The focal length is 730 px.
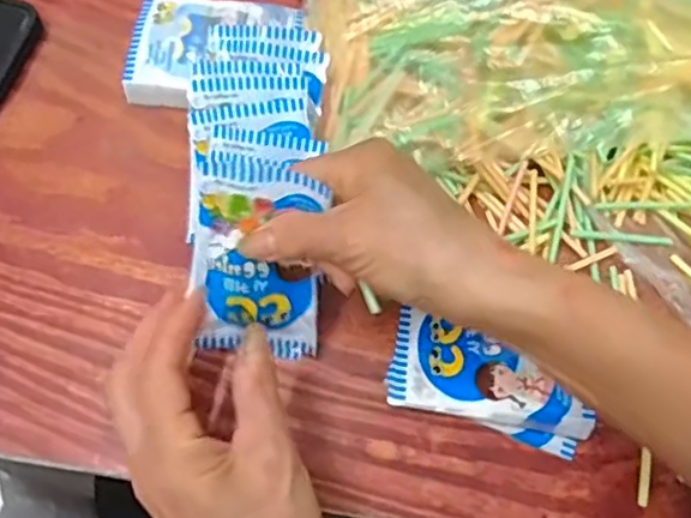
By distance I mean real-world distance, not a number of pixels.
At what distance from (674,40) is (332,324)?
0.26 metres

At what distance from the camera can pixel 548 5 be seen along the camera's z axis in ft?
1.29

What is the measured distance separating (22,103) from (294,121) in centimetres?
18.3

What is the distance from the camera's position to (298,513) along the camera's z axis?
29.4 cm

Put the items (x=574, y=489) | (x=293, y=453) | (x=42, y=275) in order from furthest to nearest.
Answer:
(x=42, y=275), (x=574, y=489), (x=293, y=453)

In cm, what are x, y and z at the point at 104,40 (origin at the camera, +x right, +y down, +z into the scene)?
(-15.7, -14.3, 47.5)

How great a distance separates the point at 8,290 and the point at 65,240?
0.04 m

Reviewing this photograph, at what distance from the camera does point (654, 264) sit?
16.14 inches

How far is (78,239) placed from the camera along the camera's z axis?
42.4 cm

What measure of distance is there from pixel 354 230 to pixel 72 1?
0.30m

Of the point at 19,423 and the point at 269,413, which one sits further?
the point at 19,423

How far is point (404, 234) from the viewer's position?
0.30m

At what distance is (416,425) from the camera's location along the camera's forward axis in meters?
0.39

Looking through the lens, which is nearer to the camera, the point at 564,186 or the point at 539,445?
the point at 539,445

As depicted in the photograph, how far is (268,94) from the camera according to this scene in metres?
0.41

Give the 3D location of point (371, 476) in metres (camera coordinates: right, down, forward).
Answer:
(0.013, 0.111, 0.376)

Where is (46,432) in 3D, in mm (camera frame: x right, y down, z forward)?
(-155, 89, 384)

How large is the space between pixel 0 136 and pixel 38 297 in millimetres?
111

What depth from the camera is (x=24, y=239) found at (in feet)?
1.39

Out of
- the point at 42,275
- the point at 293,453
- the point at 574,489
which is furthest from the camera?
the point at 42,275

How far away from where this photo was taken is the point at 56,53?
1.544ft

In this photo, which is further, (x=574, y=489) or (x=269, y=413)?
(x=574, y=489)

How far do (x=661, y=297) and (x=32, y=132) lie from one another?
383mm
